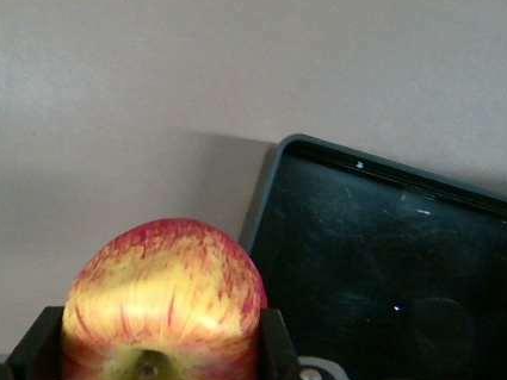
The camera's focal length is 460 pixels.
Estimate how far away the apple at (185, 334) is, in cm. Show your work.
Actual size: about 5.9 cm
Edge pixels: (62, 334), (258, 334)
Size in the image = 258 - 62 = 196 px
Distance = focal length * actual size / size in the image = 460 * 5.9 / 196 = 13.8 cm
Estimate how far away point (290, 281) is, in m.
0.404
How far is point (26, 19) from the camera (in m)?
0.393
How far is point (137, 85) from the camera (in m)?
0.394
